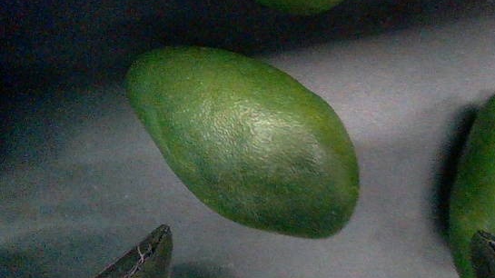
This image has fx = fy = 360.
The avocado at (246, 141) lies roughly 0.037 m from the fingertips.
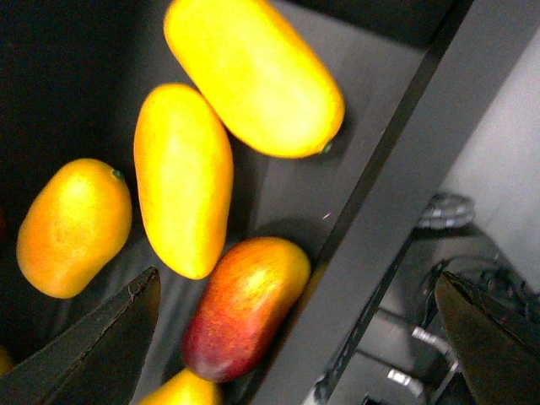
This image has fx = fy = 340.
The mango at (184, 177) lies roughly 0.116 m from the fingertips.
